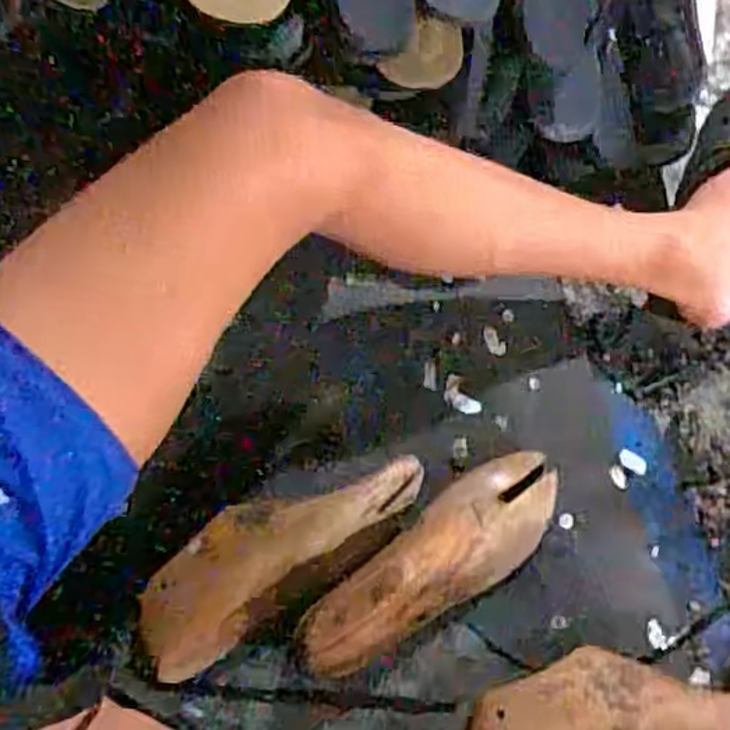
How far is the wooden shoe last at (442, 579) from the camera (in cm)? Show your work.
Endpoints: (310, 673), (554, 470)
Physical span ≈ 23.9 cm
Apparent span = √((554 − 310)² + (673 − 470)²) = 317 px
Focal length ≈ 850 px
Depth = focal length × physical span ÷ apparent span = 850 × 23.9 ÷ 317 = 64.1 cm
